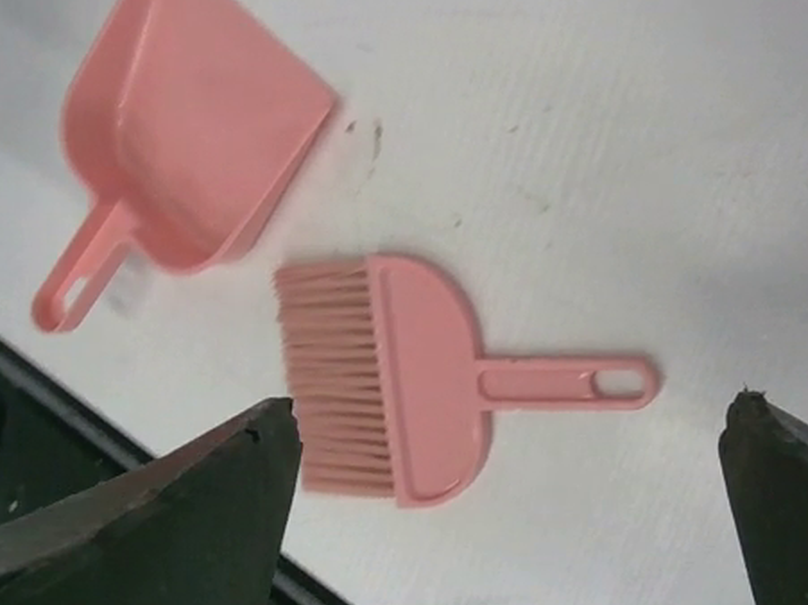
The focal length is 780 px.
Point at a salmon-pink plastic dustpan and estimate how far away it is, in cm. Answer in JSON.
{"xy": [196, 108], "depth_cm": 40.5}
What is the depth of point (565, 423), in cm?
33.1
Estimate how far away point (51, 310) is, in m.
0.419
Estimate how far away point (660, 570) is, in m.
0.320
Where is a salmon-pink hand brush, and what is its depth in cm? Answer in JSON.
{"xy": [396, 389], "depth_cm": 36.1}
